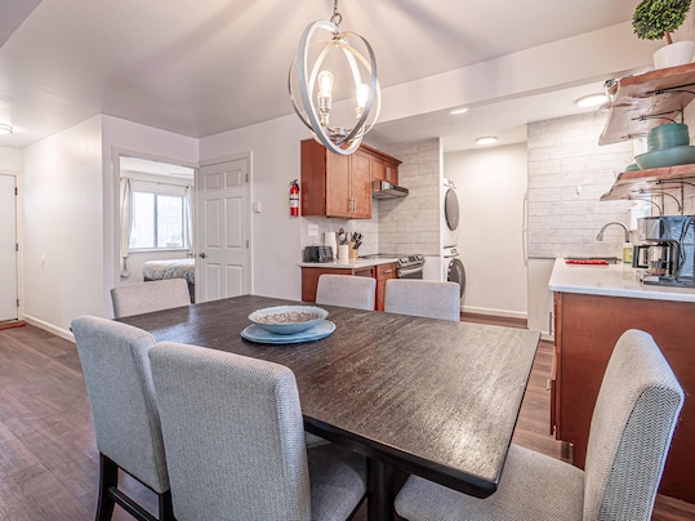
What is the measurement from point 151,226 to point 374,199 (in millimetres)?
4755

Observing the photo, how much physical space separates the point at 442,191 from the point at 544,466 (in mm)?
3885

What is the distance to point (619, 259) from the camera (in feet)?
11.2

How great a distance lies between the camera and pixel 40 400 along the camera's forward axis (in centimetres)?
264

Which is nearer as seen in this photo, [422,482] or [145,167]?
[422,482]

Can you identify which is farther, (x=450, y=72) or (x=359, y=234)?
(x=359, y=234)

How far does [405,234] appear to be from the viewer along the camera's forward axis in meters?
4.75

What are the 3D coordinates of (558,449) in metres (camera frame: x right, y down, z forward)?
(1.18, 1.05, 1.91)

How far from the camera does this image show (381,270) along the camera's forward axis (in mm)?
3779

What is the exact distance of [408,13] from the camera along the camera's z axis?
200 cm

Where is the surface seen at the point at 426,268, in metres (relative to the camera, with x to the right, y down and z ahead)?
(1.05, 0.11, 4.57)

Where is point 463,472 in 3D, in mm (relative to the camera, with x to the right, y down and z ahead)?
(216, 392, 638)

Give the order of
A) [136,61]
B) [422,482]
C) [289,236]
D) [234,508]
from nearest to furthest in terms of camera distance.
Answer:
[234,508], [422,482], [136,61], [289,236]

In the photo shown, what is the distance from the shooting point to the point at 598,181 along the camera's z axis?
350 cm

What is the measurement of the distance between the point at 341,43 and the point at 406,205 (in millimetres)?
3179

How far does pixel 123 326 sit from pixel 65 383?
2620 mm

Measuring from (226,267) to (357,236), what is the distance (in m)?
1.62

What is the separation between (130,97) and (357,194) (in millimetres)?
2306

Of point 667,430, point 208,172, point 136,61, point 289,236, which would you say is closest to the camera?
point 667,430

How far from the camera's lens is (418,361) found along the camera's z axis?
3.92 ft

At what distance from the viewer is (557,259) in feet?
11.4

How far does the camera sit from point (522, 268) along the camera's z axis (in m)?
4.72

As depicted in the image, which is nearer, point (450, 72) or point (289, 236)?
point (450, 72)
